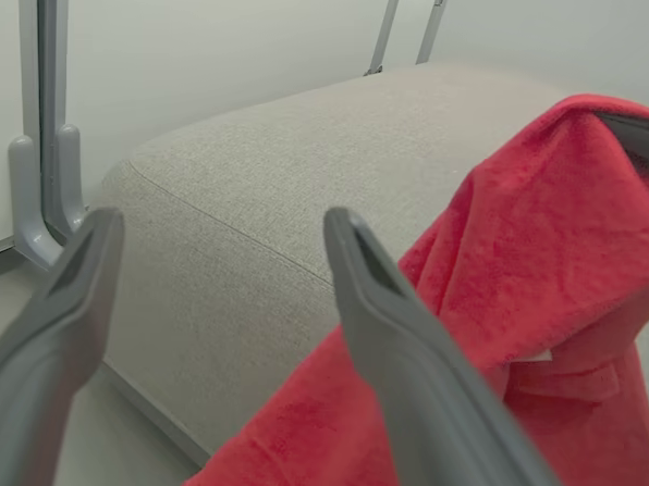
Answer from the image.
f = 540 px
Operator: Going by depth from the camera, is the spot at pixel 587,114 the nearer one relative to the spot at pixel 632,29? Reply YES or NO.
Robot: YES.
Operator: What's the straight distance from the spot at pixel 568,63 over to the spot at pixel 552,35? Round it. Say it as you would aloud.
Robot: Eight centimetres.
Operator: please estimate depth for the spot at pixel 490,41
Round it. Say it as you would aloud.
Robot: One hundred forty-one centimetres.
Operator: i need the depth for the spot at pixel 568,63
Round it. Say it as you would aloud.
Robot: One hundred thirty-five centimetres.
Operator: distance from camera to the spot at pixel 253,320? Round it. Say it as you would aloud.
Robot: Forty-three centimetres.
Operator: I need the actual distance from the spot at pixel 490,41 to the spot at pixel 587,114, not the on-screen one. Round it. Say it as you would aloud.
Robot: One hundred thirty-five centimetres.
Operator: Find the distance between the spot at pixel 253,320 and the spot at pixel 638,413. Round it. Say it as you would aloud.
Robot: Twenty-seven centimetres.
